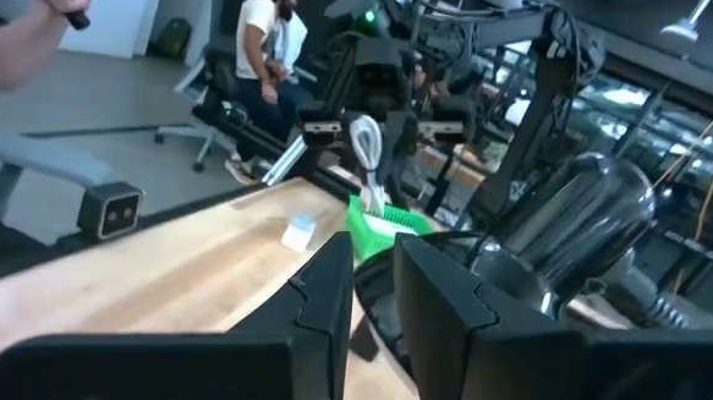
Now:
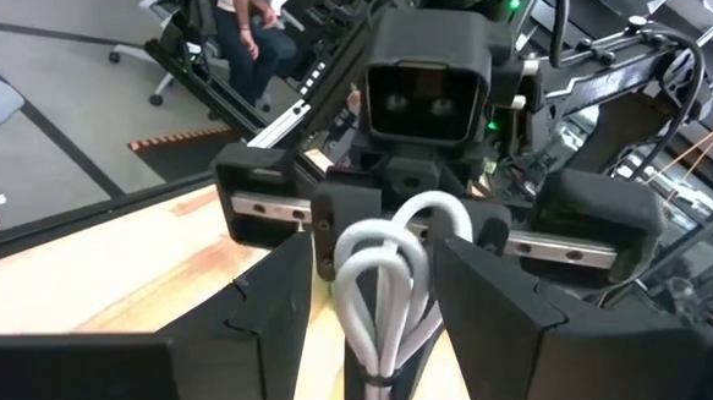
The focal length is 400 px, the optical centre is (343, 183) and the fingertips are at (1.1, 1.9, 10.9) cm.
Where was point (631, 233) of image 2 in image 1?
[463, 115]
